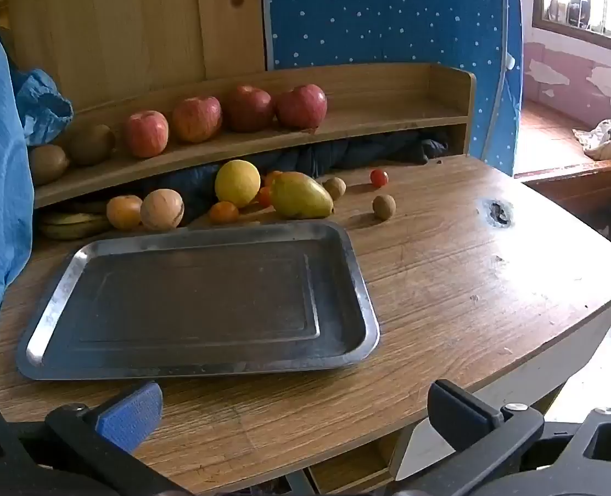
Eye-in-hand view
1. What's the camera depth reading for the yellow lemon at (238, 183)? Roughly is fine.
478 mm
2. Is the empty metal tray at (71, 279) at less than 900 mm from the camera? Reply YES or NO.
YES
3. What's the camera depth reading for the green-yellow mango at (301, 195)? Roughly is fine.
452 mm
4. Checking: how far is the surface at (210, 290) from my camera right now? Roughly is fine.
375 mm
5. Between the surface at (367, 264) and the surface at (200, 359), which is nearer the lens?
The surface at (200, 359)
